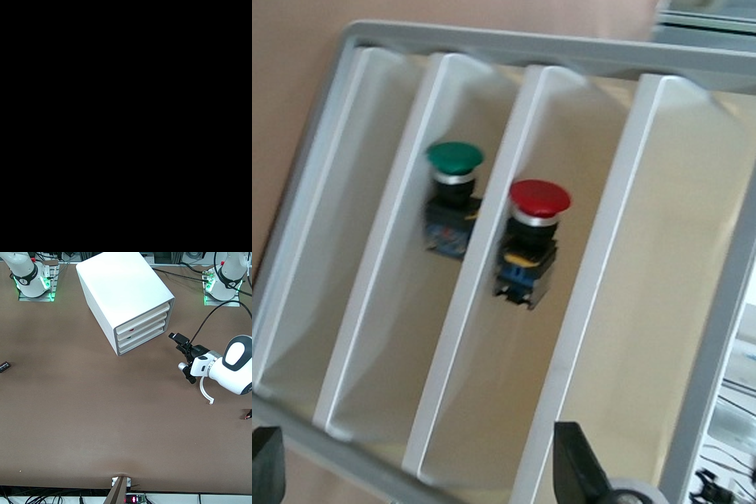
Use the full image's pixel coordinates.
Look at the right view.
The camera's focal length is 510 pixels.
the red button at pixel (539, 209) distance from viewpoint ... 306 millimeters
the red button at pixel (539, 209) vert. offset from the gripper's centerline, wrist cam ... Up 72 millimeters
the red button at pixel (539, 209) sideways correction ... Right 62 millimeters
